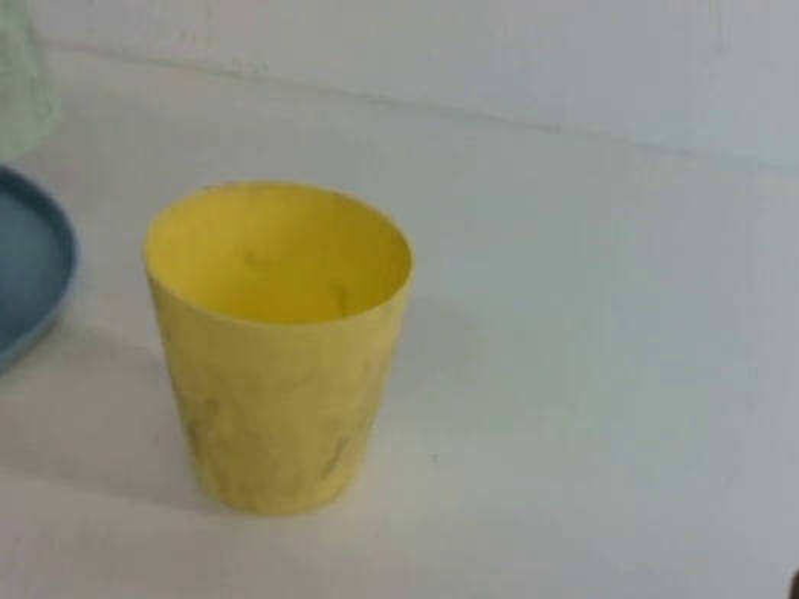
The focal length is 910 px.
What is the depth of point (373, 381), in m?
0.279
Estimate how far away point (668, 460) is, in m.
0.356
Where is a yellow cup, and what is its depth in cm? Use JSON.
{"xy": [278, 344], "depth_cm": 24.6}
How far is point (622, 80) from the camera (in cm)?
55.0
